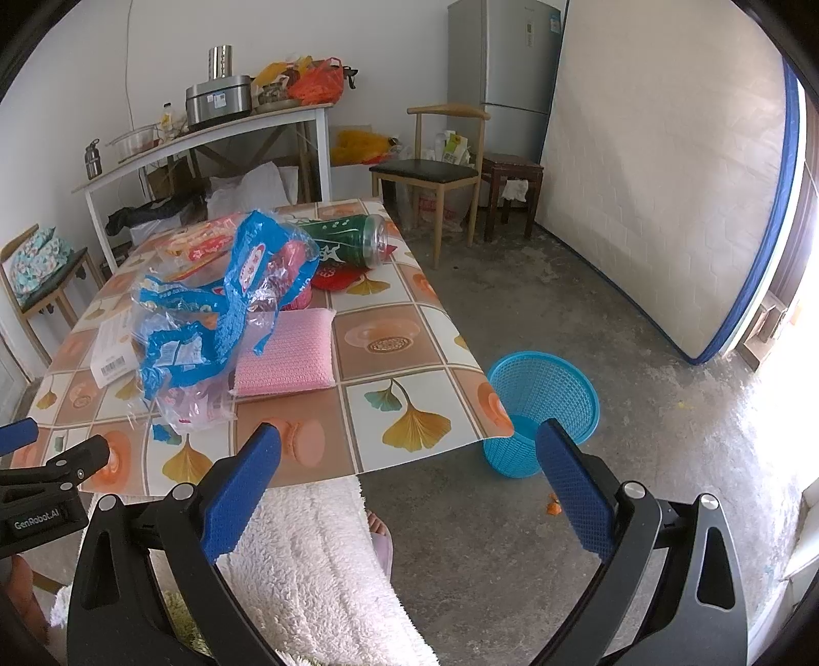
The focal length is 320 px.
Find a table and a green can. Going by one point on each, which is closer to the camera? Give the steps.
Table: at (409, 353), depth: about 28.8 cm
Green can: at (353, 240), depth: about 35.5 cm
Comparison: 28.8 < 35.5
Closer: table
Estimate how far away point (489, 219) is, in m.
1.501
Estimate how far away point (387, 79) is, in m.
1.710
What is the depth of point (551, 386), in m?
0.677
